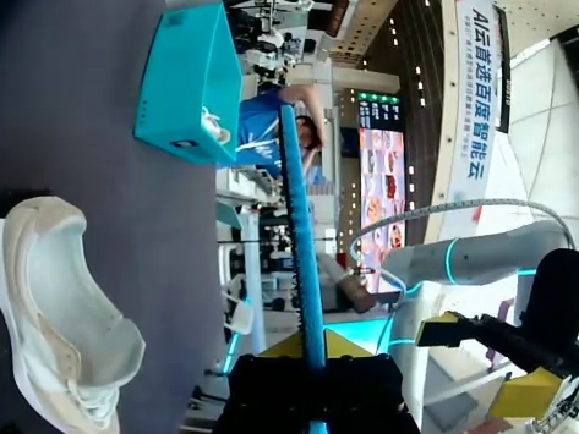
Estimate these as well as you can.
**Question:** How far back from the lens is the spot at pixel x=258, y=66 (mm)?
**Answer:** Around 6210 mm.

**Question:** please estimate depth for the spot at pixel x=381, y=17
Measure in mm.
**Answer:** Around 5834 mm.

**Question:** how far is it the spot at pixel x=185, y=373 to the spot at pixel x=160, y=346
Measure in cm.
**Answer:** Around 16.3 cm.

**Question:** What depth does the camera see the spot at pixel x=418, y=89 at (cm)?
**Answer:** Around 556.2 cm.

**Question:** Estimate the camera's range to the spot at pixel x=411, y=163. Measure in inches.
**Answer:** Around 241.7 in.

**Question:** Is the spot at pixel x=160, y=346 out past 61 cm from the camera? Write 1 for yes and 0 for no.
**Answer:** 0

